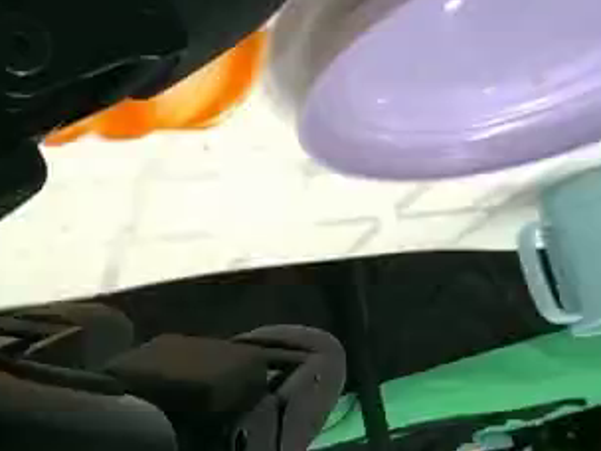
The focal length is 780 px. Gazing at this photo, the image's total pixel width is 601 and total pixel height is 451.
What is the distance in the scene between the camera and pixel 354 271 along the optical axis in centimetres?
84.4

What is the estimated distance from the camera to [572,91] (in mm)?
379

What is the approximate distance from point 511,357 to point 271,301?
0.284m

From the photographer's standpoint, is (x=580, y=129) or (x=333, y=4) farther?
(x=580, y=129)

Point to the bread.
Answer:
(188, 90)

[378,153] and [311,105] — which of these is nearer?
[311,105]

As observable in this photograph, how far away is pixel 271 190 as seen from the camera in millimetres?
430

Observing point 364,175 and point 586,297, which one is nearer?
point 364,175

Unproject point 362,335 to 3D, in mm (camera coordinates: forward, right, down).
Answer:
(827, 63, 115)

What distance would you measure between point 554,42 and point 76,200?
232mm

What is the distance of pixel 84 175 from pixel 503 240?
38.0cm

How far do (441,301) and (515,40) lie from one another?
57.2 cm

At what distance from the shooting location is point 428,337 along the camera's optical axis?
87.1 centimetres

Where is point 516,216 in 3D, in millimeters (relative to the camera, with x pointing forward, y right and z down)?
(583, 153, -6)

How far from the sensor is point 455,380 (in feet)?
2.906

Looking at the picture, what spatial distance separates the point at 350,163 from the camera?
35.1cm

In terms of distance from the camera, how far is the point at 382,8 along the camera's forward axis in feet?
0.796

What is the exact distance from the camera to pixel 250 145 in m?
0.368
